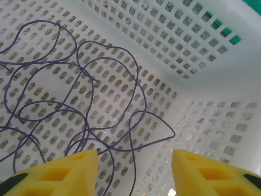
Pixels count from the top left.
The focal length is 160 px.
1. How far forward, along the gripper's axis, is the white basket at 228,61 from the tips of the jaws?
~3.1 in
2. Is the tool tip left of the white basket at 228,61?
Yes
